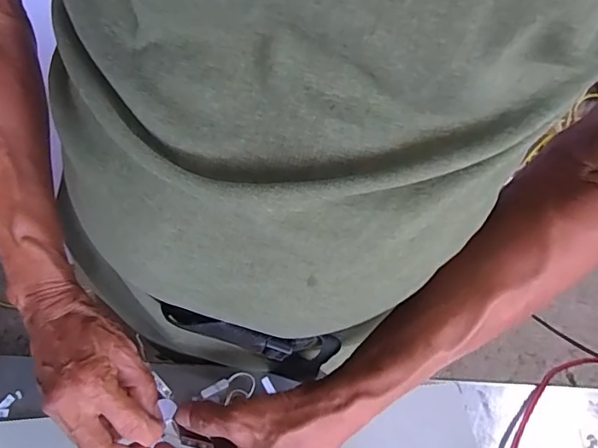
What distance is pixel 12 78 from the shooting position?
1.116 ft

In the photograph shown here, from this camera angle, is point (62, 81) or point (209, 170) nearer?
point (209, 170)

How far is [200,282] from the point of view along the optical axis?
26.4 centimetres

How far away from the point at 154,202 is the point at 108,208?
3.4cm

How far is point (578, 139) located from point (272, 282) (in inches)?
8.00

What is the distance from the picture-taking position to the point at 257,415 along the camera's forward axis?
0.310m

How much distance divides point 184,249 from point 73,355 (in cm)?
12.9

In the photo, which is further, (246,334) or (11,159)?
(11,159)

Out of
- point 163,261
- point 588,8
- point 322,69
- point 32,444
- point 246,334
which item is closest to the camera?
point 588,8

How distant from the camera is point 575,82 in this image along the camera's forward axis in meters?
0.252

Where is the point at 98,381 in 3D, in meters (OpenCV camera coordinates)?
(-0.134, 0.105, 0.300)

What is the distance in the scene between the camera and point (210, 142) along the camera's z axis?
9.44 inches

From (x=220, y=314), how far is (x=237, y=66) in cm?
13.4

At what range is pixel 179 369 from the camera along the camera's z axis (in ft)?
1.406

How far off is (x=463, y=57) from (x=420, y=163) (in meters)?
0.051

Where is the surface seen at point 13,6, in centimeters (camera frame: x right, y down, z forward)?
(-21.4, -16.3, 34.9)

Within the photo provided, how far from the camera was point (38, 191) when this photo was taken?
1.126ft

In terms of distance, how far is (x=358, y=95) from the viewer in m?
0.240

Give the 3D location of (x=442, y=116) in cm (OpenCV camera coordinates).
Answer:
(6.5, -5.0, 25.1)

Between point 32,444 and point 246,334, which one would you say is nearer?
point 246,334

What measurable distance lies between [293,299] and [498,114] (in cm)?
13.2

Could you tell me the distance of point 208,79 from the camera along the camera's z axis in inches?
9.36

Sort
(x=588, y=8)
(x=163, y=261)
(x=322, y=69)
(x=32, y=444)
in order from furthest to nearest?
1. (x=32, y=444)
2. (x=163, y=261)
3. (x=322, y=69)
4. (x=588, y=8)
